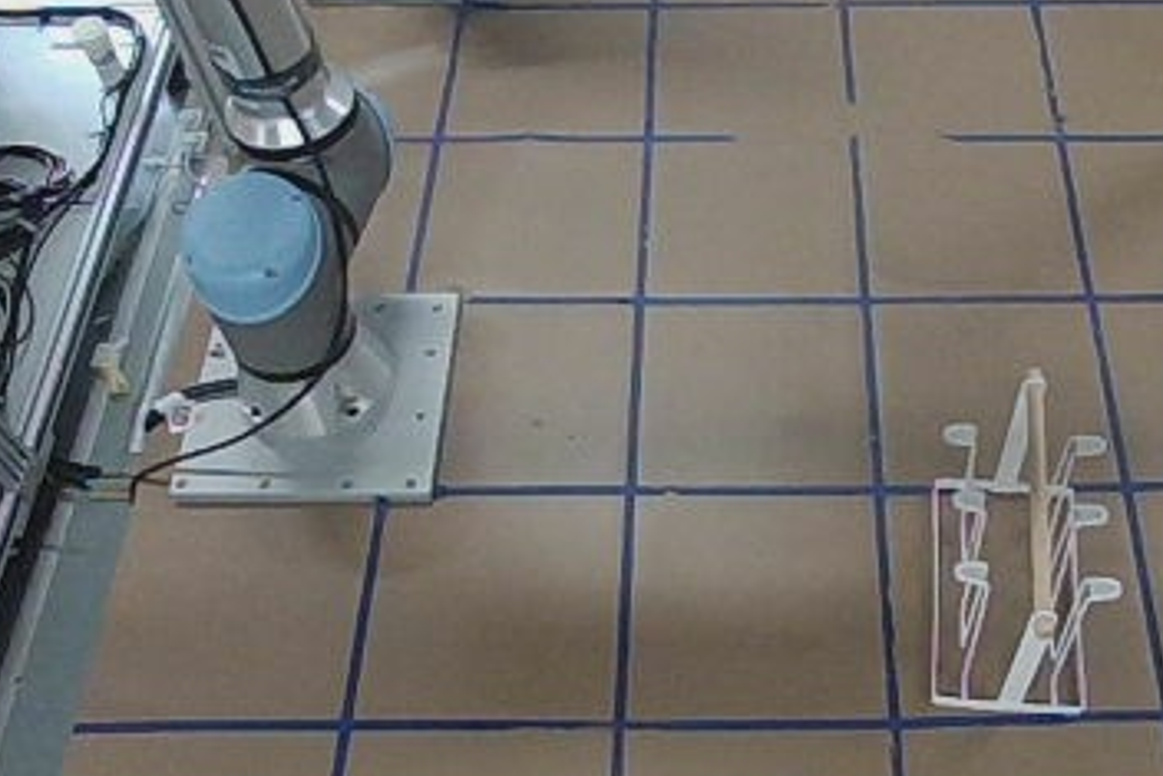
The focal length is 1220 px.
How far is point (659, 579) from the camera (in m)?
1.13
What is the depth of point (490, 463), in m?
1.19
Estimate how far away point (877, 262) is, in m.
1.32
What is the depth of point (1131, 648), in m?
1.09
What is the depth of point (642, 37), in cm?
150.2
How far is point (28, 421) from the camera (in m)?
2.03
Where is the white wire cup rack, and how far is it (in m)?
(1006, 586), 1.118 m
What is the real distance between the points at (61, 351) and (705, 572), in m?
1.56
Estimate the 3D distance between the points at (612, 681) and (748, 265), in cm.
50.1
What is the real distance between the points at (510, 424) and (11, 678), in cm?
125.1
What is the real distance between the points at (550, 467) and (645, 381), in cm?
13.8
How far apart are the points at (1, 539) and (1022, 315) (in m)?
1.63
